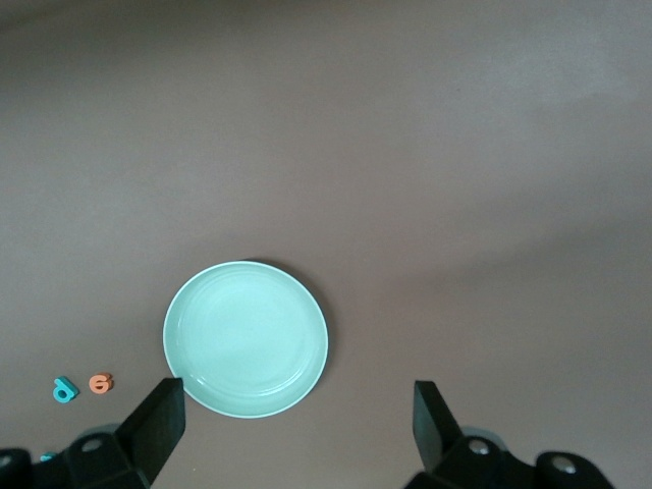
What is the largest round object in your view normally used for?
It is normally used for serving or holding food.

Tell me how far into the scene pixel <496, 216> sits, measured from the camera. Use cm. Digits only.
47.2

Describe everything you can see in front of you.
A round, pale turquoise plate lies on a plain greyish-brown surface. To its left are a small blue letter-like piece and a small orange one, with another bit of blue partly hidden by my gripper. My two black gripper fingers show along the bottom edge.

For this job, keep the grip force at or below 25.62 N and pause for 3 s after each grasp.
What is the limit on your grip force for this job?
25.62 N

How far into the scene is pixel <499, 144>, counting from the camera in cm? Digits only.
46.0

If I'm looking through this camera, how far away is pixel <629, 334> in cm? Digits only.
49.1

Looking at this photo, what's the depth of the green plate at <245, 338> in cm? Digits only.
49.5

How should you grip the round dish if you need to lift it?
Gently, by its rim.

